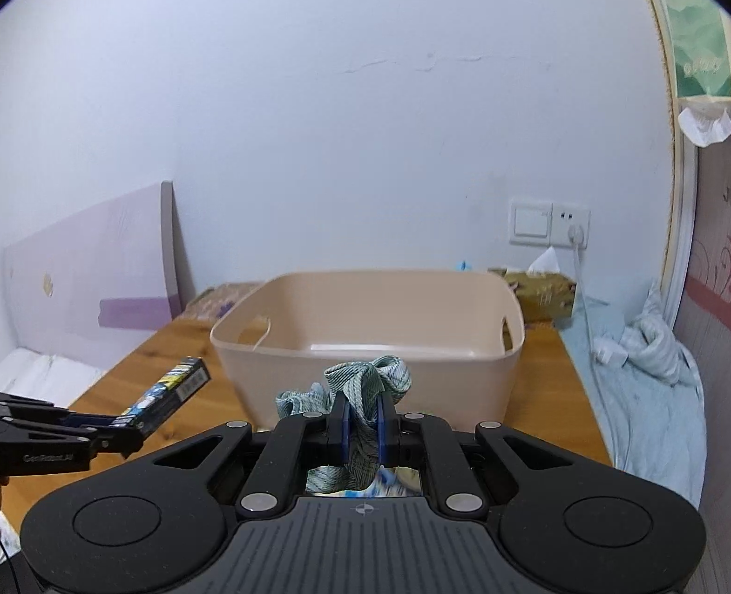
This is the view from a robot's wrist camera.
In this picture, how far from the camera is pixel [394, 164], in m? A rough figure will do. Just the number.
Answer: 0.65
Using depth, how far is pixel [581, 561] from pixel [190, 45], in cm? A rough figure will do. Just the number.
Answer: 100
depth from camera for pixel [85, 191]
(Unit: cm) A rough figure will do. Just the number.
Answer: 85
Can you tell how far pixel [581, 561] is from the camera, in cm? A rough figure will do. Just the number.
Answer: 3
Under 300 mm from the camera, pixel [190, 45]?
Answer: No
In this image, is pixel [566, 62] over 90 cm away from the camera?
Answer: No
